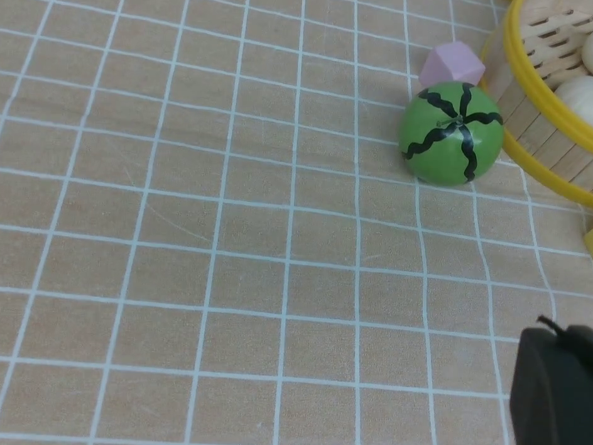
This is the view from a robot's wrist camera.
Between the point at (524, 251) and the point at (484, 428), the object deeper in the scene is the point at (524, 251).
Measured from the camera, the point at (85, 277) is 348 mm away.
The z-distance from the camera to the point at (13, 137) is 385 mm.
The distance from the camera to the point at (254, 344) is 346 mm.
